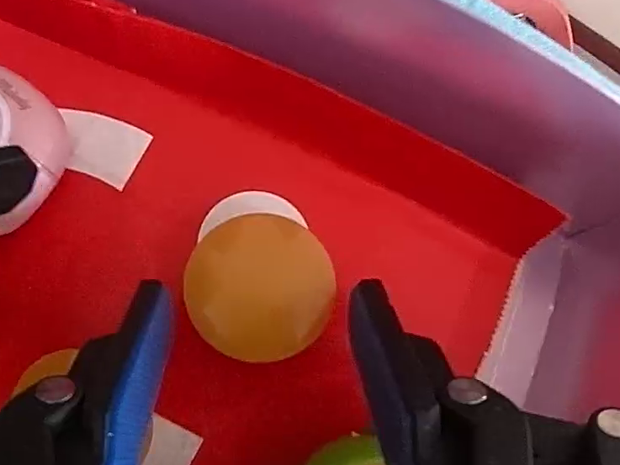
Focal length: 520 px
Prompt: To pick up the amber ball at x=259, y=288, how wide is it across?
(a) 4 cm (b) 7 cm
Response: (a)

